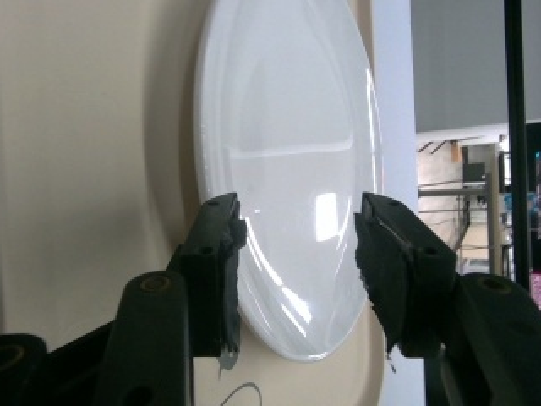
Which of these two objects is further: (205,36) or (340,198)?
(340,198)

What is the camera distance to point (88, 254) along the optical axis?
10.1cm

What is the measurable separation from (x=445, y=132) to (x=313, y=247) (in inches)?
70.51

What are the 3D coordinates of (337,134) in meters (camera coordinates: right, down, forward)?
(0.042, -0.044, 0.234)

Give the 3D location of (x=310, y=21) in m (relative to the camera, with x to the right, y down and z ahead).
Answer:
(0.022, -0.102, 0.206)

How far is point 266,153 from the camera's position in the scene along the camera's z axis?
17.1 cm

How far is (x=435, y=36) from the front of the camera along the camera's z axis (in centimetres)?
163.9

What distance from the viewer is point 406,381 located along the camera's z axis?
424 mm

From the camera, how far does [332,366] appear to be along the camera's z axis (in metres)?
0.237

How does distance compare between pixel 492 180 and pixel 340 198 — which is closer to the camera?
pixel 340 198

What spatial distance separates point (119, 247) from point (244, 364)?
0.082 metres

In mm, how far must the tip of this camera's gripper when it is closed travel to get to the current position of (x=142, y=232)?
49

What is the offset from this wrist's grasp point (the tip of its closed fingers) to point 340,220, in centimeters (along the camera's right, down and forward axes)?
(3.6, 0.5, 12.2)

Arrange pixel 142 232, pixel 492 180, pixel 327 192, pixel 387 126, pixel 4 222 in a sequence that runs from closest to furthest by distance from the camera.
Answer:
pixel 4 222, pixel 142 232, pixel 327 192, pixel 387 126, pixel 492 180

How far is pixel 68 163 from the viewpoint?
9.7 centimetres

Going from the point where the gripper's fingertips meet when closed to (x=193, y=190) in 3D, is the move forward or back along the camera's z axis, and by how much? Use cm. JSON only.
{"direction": "forward", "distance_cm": 2.3}

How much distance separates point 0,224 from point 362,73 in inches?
8.99

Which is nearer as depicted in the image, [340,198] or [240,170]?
[240,170]

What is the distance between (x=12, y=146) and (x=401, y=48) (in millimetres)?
446

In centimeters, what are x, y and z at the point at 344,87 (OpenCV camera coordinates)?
(4.9, -7.7, 24.3)

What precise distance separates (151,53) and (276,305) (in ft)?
0.376

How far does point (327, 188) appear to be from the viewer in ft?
0.724

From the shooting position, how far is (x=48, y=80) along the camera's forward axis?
0.092 metres

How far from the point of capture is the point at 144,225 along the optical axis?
0.381ft

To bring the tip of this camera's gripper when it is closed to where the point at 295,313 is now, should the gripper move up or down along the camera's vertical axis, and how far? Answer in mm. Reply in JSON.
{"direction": "down", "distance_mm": 48}

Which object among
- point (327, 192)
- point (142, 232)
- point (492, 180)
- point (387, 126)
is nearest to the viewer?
point (142, 232)
